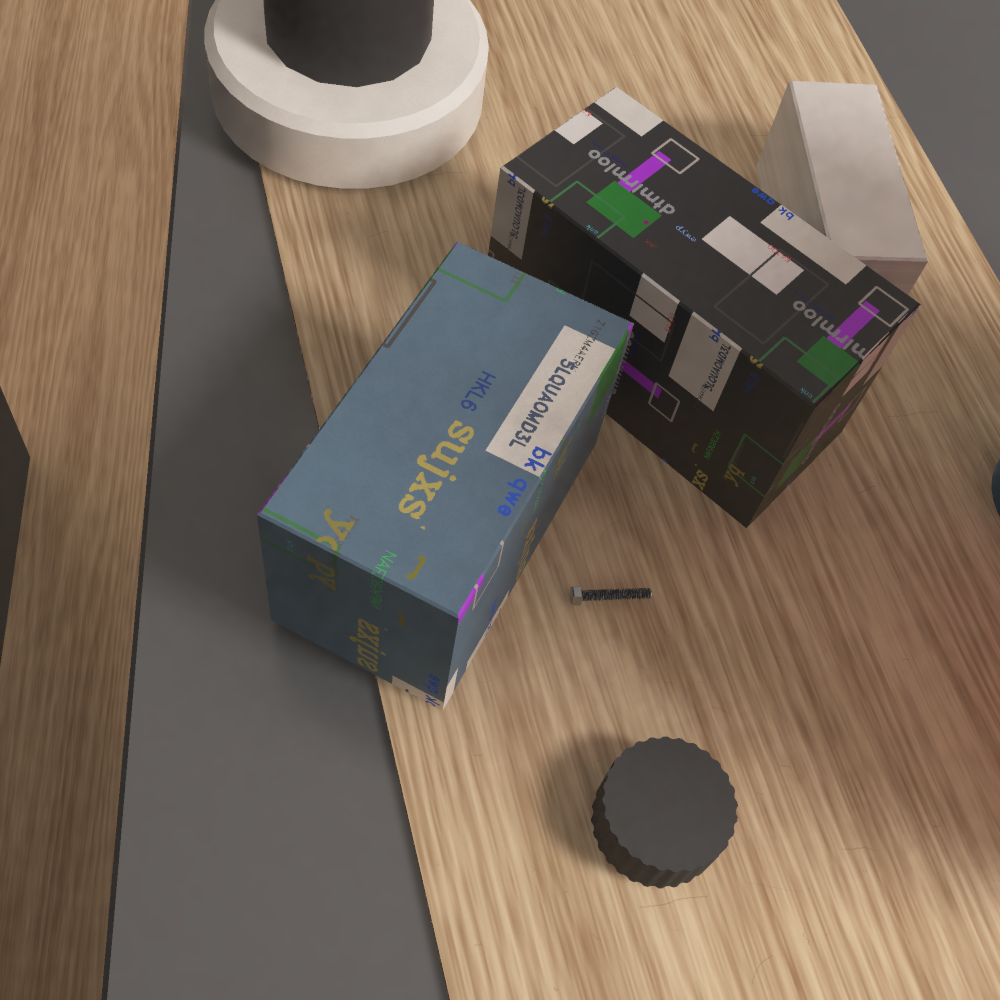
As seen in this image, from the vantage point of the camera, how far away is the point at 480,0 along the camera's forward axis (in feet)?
1.875

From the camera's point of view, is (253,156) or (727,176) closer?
(727,176)

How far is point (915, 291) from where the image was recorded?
1.668 ft

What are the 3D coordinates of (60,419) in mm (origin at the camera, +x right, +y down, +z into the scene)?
(-427, -78, 1200)

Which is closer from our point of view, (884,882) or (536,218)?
(884,882)

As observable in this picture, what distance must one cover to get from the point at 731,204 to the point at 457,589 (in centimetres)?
17.1

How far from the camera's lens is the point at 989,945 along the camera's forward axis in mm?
377

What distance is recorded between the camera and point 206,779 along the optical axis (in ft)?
1.249

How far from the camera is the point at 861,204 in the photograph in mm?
461

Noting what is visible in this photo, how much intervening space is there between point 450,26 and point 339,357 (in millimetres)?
154

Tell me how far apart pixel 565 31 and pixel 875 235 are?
19.6 cm

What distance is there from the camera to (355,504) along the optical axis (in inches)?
13.73

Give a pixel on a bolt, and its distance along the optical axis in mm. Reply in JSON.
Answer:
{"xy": [607, 594], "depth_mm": 419}

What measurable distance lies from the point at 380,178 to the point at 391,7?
0.066 meters

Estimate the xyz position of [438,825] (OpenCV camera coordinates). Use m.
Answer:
(-0.019, 0.100, 0.378)

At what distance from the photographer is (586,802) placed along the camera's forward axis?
1.267 ft

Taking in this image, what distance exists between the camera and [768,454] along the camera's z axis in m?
0.407

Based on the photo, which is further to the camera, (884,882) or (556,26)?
(556,26)
